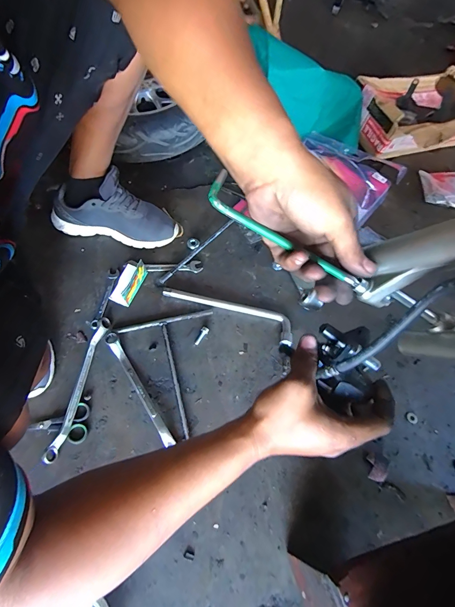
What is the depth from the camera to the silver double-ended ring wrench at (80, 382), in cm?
54.7
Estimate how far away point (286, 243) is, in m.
0.285
